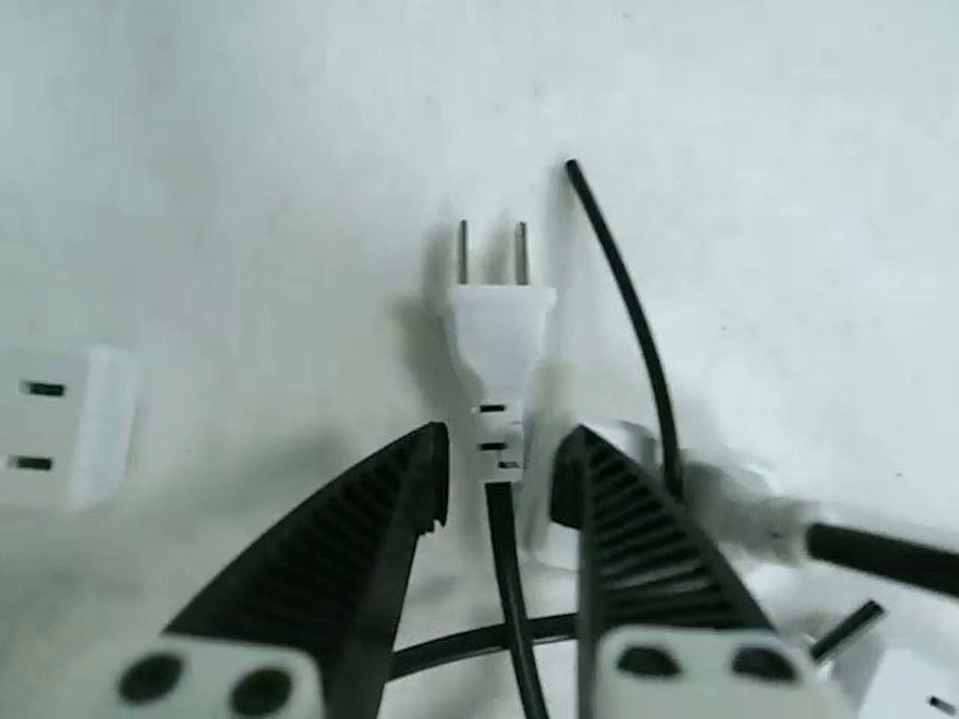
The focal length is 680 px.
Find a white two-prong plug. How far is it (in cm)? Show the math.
Position in the image: (495, 321)
Edge pixels: (449, 342), (539, 357)
Span in pixels = sqrt((539 - 449)^2 + (357 - 342)^2) = 91 px
Real span ≈ 1.9 cm
Depth = focal length * real span / span in pixels = 680 * 1.9 / 91 = 14.2 cm
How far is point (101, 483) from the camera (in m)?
0.12
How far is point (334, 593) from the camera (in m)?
0.09
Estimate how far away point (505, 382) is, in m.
0.14
